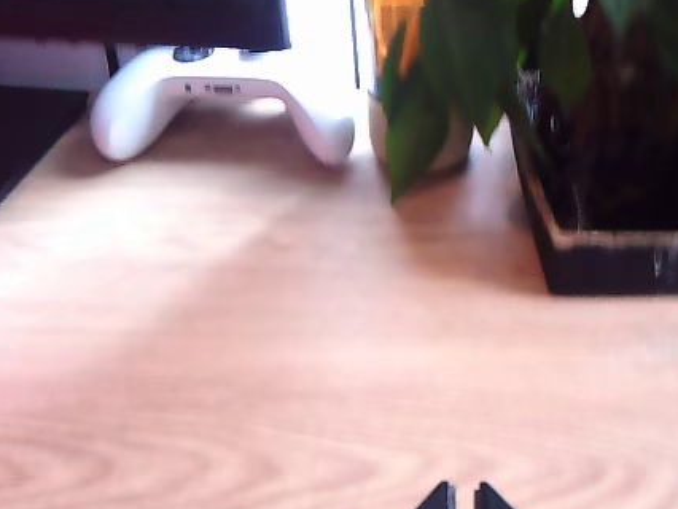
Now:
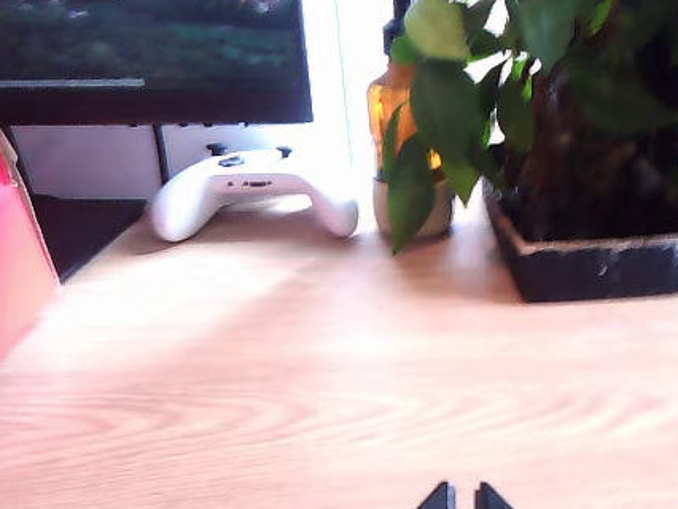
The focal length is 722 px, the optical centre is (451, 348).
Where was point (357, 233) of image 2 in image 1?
[350, 159]
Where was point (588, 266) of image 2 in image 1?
[639, 263]
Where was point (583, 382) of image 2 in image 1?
[619, 439]
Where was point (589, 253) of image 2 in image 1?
[642, 251]
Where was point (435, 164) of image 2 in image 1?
hidden
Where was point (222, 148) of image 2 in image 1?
hidden
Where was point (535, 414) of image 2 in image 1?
[557, 491]
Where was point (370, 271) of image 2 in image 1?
[362, 226]
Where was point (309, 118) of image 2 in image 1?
[281, 43]
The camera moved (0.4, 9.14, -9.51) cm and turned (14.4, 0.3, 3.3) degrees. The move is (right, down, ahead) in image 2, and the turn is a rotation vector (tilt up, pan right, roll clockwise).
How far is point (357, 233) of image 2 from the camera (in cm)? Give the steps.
Match in image 1: (350, 159)
Lens distortion: small
With the camera's turn undone = (350, 159) rotated by (-14.4, -0.3, -3.3) degrees = (344, 350)
Parallax in y = 350 - 233 = 117 px
Pixels from centre = 350 - 348 = 2 px
Depth = (focal length * move down - pixels from centre * move ahead) / parallax = (722 * 9.14 - 2 * (-9.51)) / 117 = (6599.08 - (-19.02)) / 117 = 6618.1 / 117 = 56.6 cm
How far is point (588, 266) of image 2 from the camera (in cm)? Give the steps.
Match in image 1: (639, 263)
Lens distortion: small
With the camera's turn undone = (639, 263) rotated by (-14.4, -0.3, -3.3) degrees = (635, 435)
Parallax in y = 435 - 266 = 169 px
Pixels from centre = 435 - 348 = 87 px
Depth = (focal length * move down - pixels from centre * move ahead) / parallax = (722 * 9.14 - 87 * (-9.51)) / 169 = (6599.08 - (-827.37)) / 169 = 7426.45 / 169 = 43.9 cm
